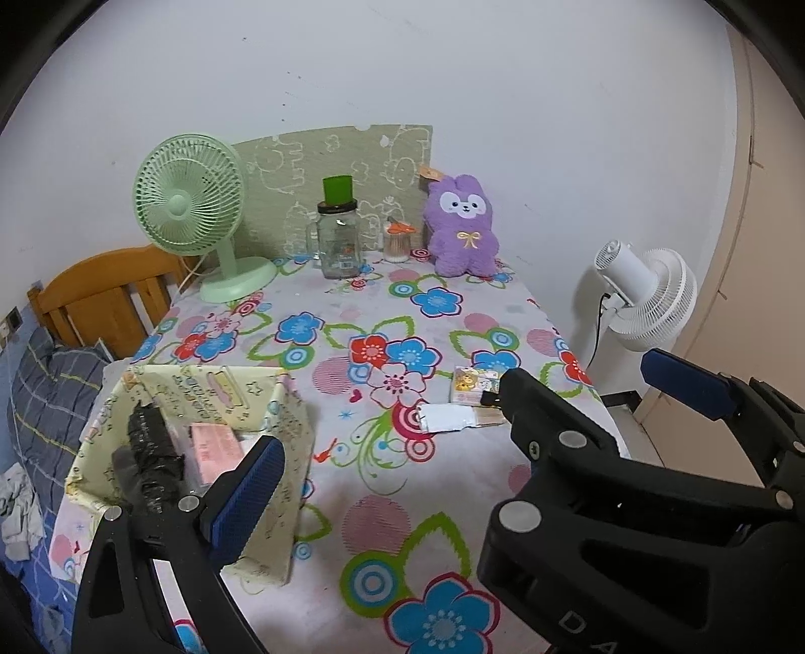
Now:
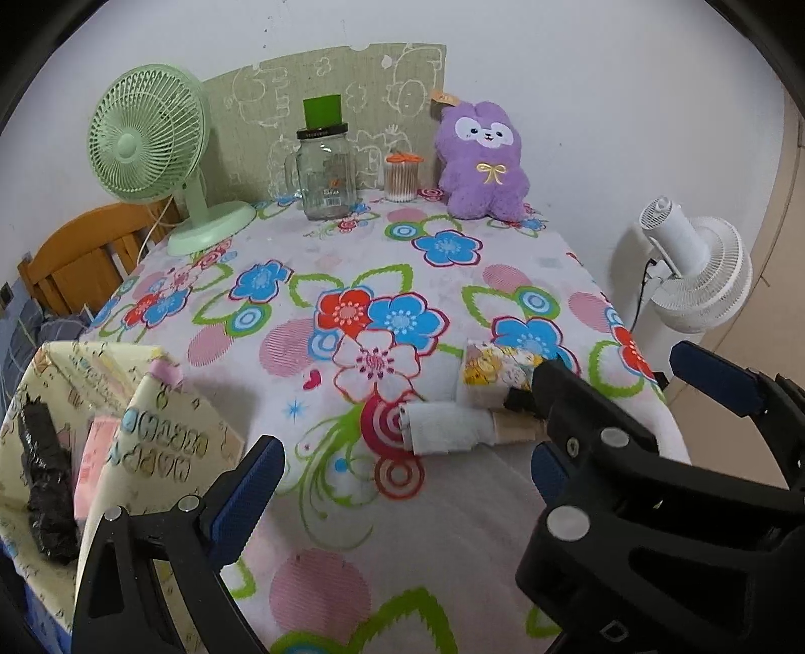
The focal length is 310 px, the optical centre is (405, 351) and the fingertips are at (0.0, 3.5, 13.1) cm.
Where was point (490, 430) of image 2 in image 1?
[473, 418]
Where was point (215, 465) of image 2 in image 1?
[303, 446]
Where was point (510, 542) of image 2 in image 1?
[492, 484]
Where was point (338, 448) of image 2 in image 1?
[379, 435]
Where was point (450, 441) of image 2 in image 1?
[449, 426]
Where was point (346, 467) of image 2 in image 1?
[386, 445]
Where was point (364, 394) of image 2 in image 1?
[391, 403]
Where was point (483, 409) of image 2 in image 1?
[467, 406]
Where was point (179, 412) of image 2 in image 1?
[292, 408]
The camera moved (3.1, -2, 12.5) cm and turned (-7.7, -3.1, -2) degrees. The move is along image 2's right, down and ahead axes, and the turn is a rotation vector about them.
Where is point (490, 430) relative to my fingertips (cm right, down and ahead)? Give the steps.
Same point in image 1: (473, 418)
Lens distortion: small
Without the rotation = (473, 418) rotated by (7.7, 3.1, 2) degrees = (488, 379)
Shift in y = 379 - 430 = -51 px
Pixels from centre = 379 - 351 = 28 px
Depth = (focal length * move down - pixels from centre * move ahead) / shift = (310 * (-2) - 28 * 12.5) / (-51) = (-620 - 350) / (-51) = -970 / (-51) = 19.0 cm
Right of the camera ~ 5.5 cm
Down from the camera ~ 5.0 cm
From the fingertips = (right, down, depth) - fingertips = (5.5, 5.0, 19.0) - (0.0, 3.5, 13.1) = (5.5, 1.5, 5.9) cm
Between the fingers? no
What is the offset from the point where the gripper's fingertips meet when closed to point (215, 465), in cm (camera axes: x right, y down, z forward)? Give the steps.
Same point in image 1: (303, 446)
Lens distortion: too large to triangulate
Depth ~ 14.6 cm
Right of the camera ~ -11.1 cm
Down from the camera ~ 6.6 cm
From the fingertips = (right, down, depth) - fingertips = (-11.1, 6.6, 14.6) - (0.0, 3.5, 13.1) = (-11.1, 3.1, 1.5) cm
Between the fingers? no
